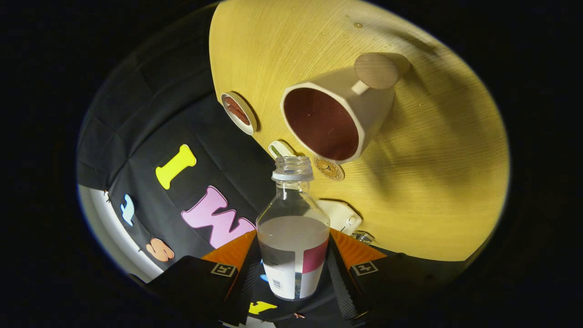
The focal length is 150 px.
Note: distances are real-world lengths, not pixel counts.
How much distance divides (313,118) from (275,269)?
176 millimetres

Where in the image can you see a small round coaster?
(329, 169)

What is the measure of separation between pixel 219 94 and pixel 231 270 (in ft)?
2.17

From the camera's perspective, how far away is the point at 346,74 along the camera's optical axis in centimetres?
10.2

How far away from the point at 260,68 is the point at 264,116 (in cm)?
18.3

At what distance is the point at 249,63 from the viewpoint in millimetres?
243

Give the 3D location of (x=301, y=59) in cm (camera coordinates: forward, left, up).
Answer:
(17.7, -0.9, 20.5)

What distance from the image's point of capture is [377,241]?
496 millimetres

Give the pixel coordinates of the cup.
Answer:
(334, 118)

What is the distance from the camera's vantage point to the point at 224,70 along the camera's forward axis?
31.5cm

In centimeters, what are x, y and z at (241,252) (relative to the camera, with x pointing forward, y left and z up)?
(9.3, 4.2, -7.3)

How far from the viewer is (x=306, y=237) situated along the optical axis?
3.82 inches

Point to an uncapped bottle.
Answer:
[292, 237]

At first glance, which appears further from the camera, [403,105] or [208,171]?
[208,171]

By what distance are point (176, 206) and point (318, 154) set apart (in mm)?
833

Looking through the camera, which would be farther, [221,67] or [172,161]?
[172,161]

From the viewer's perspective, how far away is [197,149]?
2.225 ft

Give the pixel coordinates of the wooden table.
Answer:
(433, 182)

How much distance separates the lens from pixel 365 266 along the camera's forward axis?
6.6cm

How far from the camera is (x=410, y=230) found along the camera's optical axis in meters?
0.29

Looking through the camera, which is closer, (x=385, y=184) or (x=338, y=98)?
(x=338, y=98)
